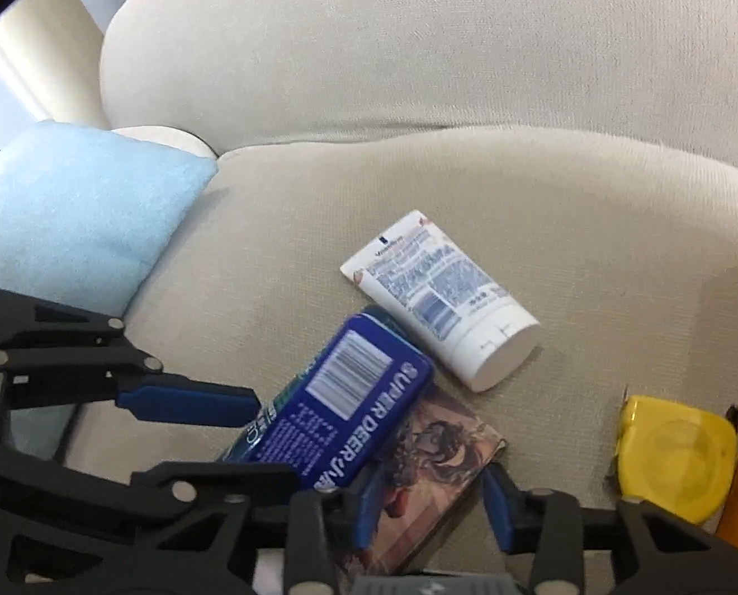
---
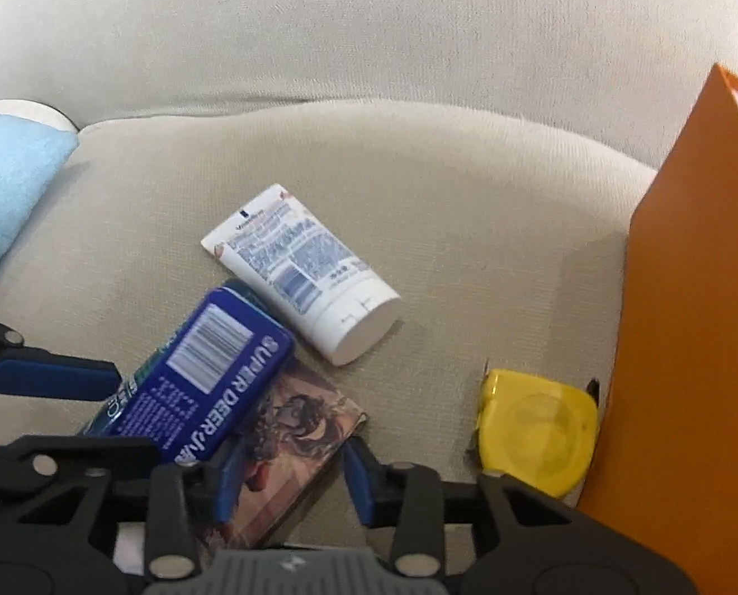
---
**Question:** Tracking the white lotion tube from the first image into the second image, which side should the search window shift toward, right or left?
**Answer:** left

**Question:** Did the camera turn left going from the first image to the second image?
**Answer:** no

